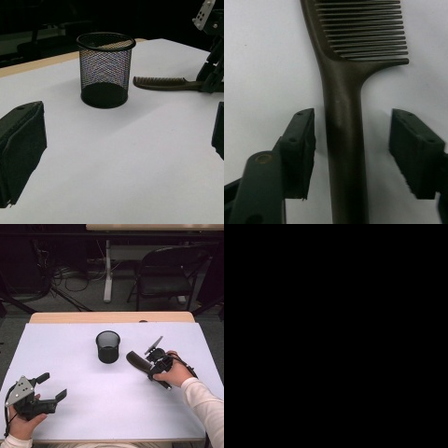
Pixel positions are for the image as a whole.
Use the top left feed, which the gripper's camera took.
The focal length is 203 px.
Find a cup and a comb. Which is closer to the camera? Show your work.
Cup: pixel (105, 70), depth ~ 29.3 cm
Comb: pixel (161, 82), depth ~ 39.1 cm
Compare the depths: 29.3 < 39.1
Closer to the camera: cup
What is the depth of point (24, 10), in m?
1.781
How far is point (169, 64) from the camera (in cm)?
50.2
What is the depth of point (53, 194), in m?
0.201
